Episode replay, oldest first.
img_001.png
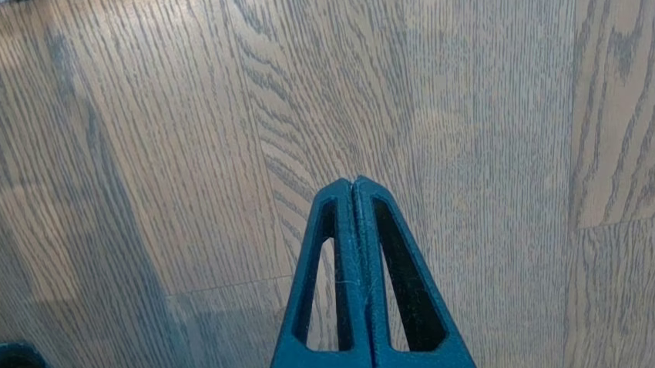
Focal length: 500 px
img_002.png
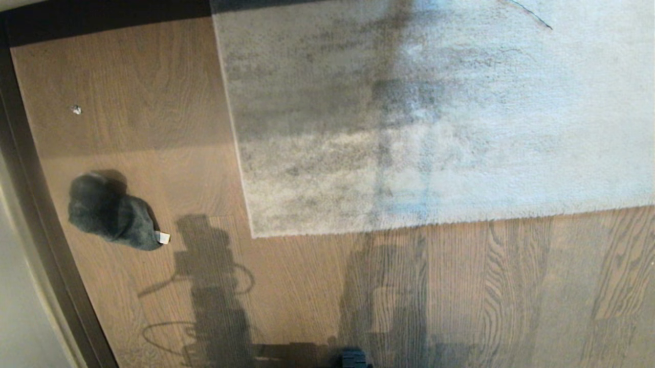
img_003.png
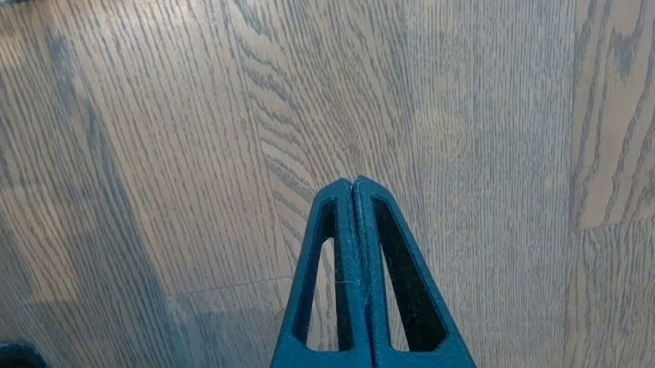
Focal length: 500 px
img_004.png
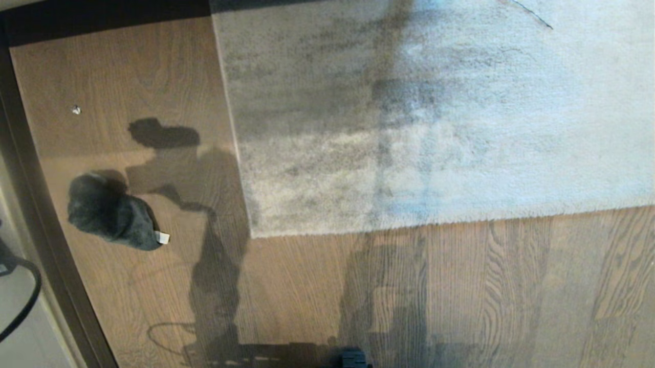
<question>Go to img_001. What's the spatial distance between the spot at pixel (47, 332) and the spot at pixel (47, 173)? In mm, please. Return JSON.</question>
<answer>{"estimate_mm": 171}</answer>
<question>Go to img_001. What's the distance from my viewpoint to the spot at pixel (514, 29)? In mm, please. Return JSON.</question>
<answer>{"estimate_mm": 381}</answer>
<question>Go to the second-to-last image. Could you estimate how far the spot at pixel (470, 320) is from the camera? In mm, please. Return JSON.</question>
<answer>{"estimate_mm": 473}</answer>
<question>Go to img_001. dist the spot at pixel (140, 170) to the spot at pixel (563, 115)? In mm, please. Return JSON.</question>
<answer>{"estimate_mm": 349}</answer>
